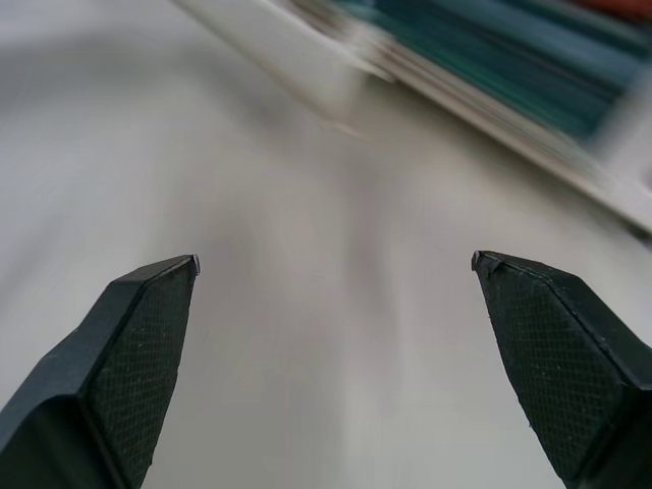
Along the viewing direction, how far away is pixel column 112, row 387?
A) 11.9 cm B) 23.4 cm C) 6.1 cm
=> C
If I'm looking through this camera, how far away is pixel column 595, row 367?
A) 6.1 cm B) 3.2 cm
=> A
Would you say pixel column 496, row 317 or pixel column 385, row 319 is farther from the camera?
A) pixel column 496, row 317 B) pixel column 385, row 319
=> B
farther from camera: pixel column 117, row 473 or pixel column 512, row 301?
A) pixel column 117, row 473 B) pixel column 512, row 301
=> B
Depth to pixel column 604, row 449, please.
A) 3.0 cm B) 6.0 cm C) 1.4 cm
=> B
Straight-line distance, pixel column 117, row 473 to pixel column 595, row 367?
A) 10.9 cm B) 7.6 cm
=> B
